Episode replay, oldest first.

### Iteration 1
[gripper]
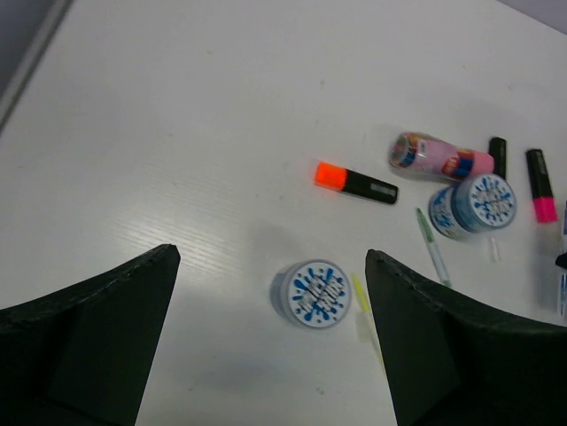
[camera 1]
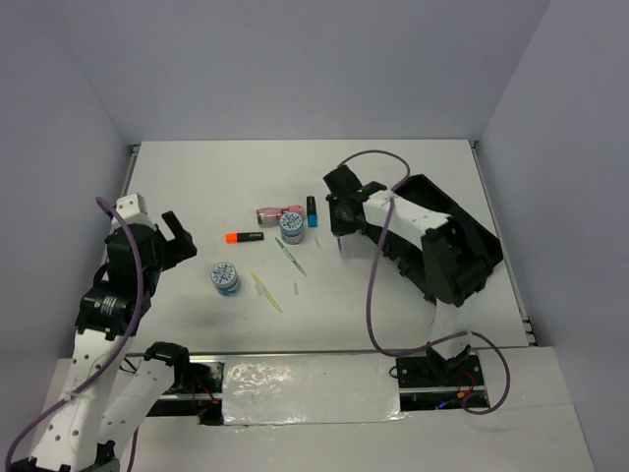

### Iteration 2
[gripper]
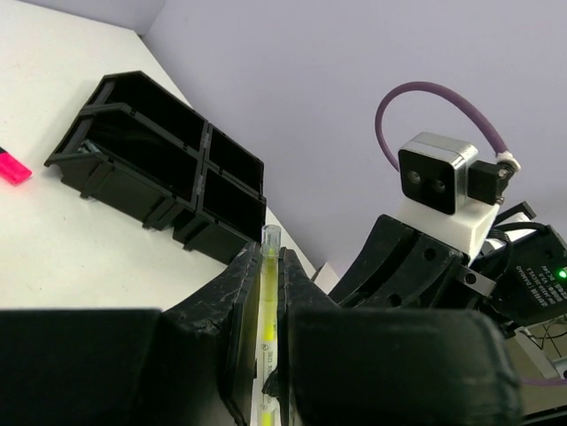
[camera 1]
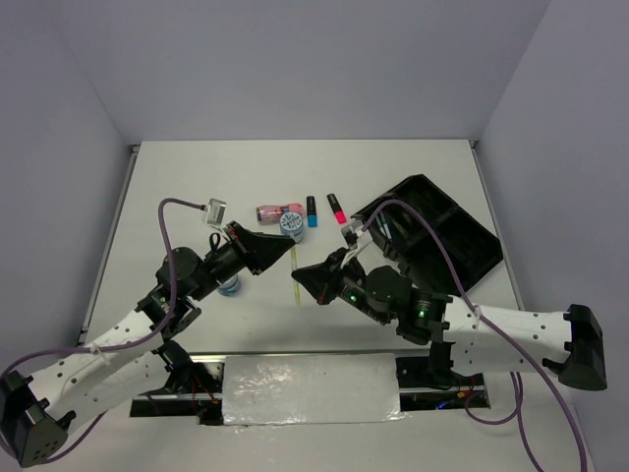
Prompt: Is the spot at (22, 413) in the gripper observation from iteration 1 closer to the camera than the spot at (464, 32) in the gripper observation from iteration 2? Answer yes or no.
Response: yes

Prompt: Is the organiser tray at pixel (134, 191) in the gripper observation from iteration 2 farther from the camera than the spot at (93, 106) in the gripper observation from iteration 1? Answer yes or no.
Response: yes

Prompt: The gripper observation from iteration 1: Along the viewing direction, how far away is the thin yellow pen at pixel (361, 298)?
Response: around 15.5in

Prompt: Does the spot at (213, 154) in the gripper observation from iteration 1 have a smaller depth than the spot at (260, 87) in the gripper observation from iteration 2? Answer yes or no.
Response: yes

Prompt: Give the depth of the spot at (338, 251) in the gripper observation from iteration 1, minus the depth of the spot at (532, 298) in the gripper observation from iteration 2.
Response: 6.8in

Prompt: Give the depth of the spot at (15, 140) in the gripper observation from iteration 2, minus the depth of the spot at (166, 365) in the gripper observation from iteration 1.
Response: 3.5in

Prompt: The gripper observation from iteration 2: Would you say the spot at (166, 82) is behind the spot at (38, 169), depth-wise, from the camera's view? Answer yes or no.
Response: yes

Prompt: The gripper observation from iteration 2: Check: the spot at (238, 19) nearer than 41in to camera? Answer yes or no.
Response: yes

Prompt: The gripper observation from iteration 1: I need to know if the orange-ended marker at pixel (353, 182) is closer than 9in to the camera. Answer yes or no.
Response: no

